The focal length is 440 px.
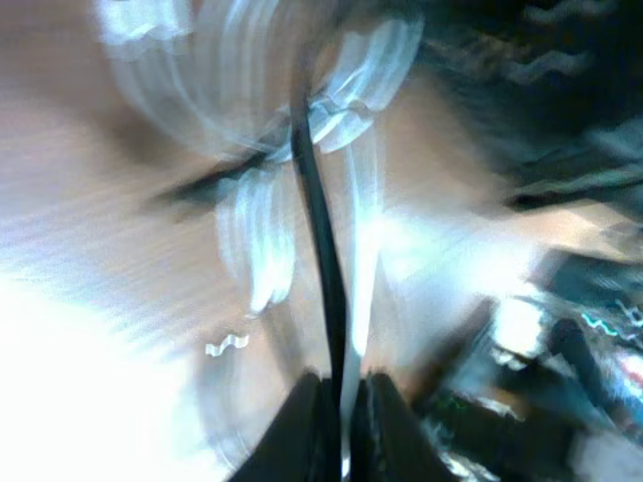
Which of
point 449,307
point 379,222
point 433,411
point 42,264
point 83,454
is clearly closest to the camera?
point 42,264

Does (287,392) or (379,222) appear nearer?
(287,392)

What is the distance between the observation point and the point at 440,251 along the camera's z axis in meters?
0.46

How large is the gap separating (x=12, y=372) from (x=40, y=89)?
113 mm

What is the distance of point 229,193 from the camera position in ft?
0.80

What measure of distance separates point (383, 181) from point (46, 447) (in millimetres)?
275

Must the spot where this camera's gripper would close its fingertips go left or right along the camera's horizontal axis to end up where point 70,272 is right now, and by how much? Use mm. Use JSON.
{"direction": "left", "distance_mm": 111}

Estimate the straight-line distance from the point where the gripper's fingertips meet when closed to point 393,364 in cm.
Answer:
34.9

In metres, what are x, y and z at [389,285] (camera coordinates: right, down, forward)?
(0.062, 0.041, 0.393)

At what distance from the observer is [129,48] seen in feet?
0.63

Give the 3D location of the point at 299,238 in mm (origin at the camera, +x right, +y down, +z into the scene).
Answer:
(-14, -1, 293)

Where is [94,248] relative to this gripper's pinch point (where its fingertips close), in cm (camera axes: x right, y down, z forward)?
(-10.4, -3.1, 10.1)

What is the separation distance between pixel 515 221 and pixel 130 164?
58.4 centimetres

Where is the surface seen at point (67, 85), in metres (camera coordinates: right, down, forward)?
(-0.100, -0.062, 0.177)

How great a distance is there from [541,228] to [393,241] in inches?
20.31

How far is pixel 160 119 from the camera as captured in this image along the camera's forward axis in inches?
8.18

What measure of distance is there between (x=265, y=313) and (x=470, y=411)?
0.27 m

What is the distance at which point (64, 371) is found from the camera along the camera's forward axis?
0.20 m

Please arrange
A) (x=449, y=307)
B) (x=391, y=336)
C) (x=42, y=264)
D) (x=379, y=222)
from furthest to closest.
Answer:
(x=449, y=307), (x=391, y=336), (x=379, y=222), (x=42, y=264)

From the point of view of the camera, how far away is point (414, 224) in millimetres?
408

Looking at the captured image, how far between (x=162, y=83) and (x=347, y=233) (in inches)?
6.76

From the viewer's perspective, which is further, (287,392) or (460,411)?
(460,411)

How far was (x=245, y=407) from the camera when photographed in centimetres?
28.3

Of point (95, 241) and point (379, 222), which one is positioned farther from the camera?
point (379, 222)

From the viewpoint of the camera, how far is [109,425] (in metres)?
0.21

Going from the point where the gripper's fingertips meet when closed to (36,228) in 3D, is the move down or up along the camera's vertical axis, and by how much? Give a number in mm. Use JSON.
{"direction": "up", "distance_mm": 39}

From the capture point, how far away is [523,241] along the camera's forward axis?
2.271 ft
